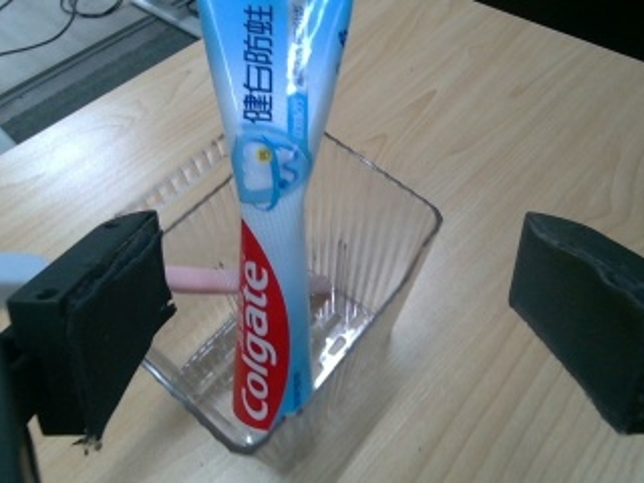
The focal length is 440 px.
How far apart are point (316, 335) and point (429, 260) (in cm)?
8.7

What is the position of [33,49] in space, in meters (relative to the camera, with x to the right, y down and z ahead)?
(-0.975, -0.649, 1.440)

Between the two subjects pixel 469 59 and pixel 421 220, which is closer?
pixel 421 220

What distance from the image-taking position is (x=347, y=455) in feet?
0.70

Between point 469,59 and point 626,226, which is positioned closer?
point 626,226

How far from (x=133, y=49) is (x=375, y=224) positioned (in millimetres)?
1533

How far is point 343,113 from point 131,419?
0.26 meters

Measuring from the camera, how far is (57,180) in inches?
12.59

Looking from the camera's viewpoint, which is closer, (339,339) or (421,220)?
(421,220)

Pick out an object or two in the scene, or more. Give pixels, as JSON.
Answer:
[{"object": "clear cup", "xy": [389, 216]}]

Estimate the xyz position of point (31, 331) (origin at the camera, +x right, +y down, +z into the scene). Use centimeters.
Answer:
(-4.4, 1.3, 6.4)

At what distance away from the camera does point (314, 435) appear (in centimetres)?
21.6

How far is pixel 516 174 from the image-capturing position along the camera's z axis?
31.6 centimetres

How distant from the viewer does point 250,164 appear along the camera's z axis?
153 mm

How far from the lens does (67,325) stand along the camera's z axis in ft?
0.21

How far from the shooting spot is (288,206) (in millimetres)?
157

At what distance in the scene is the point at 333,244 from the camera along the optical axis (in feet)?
0.77
